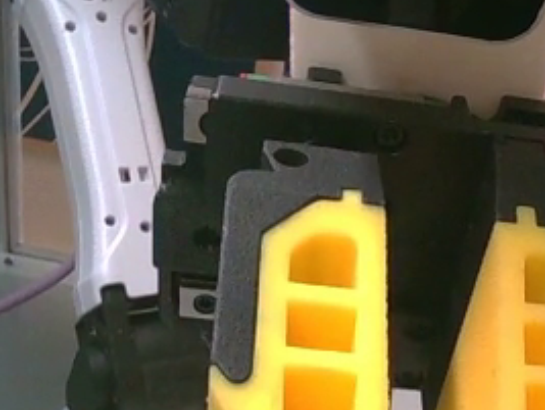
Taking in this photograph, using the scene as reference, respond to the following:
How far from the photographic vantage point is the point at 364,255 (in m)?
0.128

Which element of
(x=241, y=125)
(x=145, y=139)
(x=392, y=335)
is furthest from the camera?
(x=145, y=139)

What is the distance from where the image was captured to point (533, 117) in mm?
163

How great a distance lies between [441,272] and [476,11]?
0.054 m

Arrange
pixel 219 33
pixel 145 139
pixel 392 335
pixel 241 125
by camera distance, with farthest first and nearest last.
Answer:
pixel 145 139 → pixel 219 33 → pixel 392 335 → pixel 241 125

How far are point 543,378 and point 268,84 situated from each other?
0.243 ft

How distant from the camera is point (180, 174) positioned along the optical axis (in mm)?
174

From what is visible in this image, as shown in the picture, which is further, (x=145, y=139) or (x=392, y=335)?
(x=145, y=139)

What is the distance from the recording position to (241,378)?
0.369 ft

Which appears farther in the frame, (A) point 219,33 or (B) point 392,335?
(A) point 219,33

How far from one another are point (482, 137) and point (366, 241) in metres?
0.037

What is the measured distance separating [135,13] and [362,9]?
1.174 feet

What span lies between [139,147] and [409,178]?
32.2 centimetres

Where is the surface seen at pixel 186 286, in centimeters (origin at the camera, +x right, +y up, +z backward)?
(-1.8, -1.8, -17.5)

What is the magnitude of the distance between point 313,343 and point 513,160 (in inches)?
2.06

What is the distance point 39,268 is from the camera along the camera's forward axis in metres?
0.787

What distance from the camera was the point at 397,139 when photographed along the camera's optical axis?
15.1 centimetres

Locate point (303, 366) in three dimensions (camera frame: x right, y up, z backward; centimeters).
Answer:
(0.4, -2.3, -11.4)

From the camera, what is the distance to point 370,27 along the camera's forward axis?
153 mm

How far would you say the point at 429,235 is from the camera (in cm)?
16.1

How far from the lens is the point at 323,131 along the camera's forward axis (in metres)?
0.152

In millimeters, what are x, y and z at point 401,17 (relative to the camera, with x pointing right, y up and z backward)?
(23, 33, -145)
